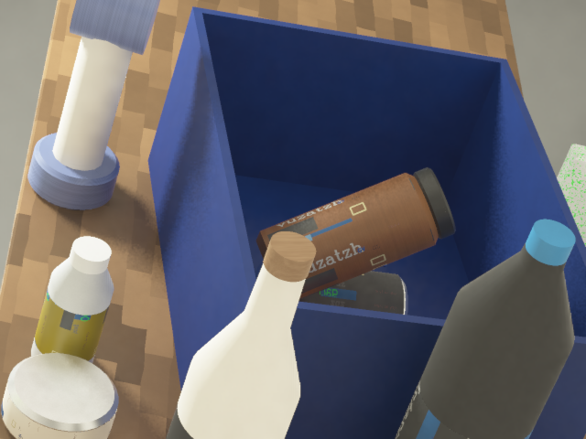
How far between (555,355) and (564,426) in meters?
0.20

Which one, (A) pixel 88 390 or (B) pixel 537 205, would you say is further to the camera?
(B) pixel 537 205

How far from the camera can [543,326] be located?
1.28m

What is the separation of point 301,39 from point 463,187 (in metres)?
0.22

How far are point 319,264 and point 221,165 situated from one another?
4.34 inches

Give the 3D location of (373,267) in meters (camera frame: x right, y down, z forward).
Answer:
(0.064, 0.039, 1.519)

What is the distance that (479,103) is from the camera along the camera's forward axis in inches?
69.49

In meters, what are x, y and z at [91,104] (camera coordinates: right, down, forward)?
(-0.172, -0.098, 1.616)

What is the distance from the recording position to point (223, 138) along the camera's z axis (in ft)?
4.96

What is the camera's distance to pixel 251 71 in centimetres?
170.6

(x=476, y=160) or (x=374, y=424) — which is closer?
(x=374, y=424)

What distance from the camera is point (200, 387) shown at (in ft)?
4.06

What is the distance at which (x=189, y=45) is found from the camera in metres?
1.66

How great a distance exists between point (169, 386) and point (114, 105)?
0.26 meters

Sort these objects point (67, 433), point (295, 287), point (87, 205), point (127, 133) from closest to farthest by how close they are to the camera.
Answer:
point (295, 287) → point (67, 433) → point (87, 205) → point (127, 133)

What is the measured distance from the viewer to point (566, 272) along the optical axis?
154.4cm

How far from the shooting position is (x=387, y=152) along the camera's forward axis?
1785mm
